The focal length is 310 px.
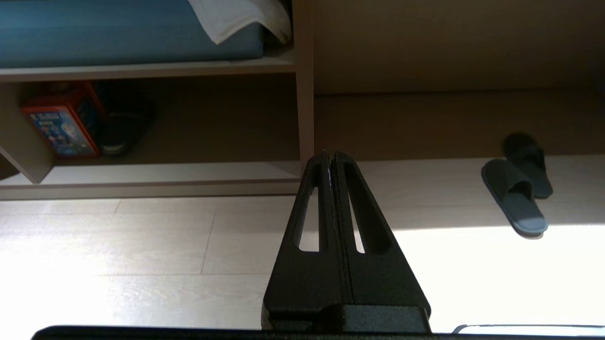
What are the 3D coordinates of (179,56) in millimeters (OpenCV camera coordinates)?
(-263, -247, 650)

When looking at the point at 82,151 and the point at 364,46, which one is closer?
the point at 82,151

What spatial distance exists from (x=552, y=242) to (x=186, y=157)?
1.068 m

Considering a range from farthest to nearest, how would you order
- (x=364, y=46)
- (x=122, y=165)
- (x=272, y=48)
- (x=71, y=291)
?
1. (x=364, y=46)
2. (x=122, y=165)
3. (x=71, y=291)
4. (x=272, y=48)

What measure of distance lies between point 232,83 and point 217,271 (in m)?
0.762

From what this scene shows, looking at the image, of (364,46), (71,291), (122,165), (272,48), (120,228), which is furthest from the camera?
(364,46)

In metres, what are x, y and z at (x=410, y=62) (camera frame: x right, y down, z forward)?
(0.408, -0.425, 1.175)

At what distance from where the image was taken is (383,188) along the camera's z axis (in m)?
0.953

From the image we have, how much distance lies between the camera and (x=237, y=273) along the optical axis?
789 millimetres

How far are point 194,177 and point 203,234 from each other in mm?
173

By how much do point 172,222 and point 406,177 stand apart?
2.391ft

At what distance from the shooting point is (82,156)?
975 mm

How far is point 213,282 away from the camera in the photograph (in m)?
0.775

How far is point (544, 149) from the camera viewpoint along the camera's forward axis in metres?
1.036

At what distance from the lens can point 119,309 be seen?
29.04 inches

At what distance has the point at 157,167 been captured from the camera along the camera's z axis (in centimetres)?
94.6

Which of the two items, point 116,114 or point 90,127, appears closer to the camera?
point 90,127

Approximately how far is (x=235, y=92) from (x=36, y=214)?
75.9 cm

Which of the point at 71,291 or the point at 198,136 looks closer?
the point at 71,291

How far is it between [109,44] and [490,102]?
4.224ft

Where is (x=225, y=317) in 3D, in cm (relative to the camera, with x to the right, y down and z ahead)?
(-18.3, 33.8, 71.7)

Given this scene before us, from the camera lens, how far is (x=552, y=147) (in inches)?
41.00

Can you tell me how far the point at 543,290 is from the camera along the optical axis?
2.387ft
